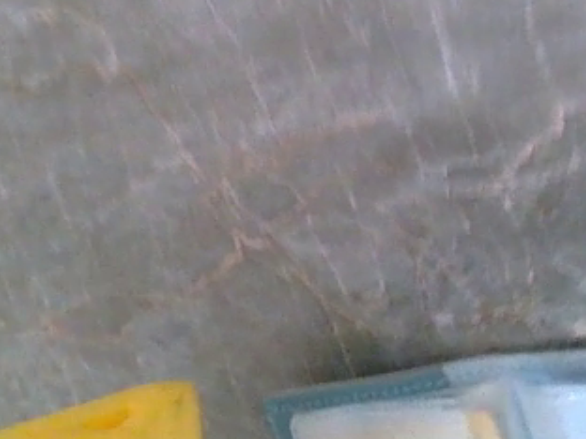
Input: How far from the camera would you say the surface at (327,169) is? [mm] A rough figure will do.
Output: 187 mm
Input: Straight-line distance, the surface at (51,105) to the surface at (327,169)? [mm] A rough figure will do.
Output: 117 mm
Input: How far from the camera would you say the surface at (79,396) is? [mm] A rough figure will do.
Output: 311 mm
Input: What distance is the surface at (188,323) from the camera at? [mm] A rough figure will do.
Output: 248 mm
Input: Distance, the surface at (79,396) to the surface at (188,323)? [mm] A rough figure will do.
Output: 88 mm
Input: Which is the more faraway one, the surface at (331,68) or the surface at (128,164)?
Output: the surface at (128,164)
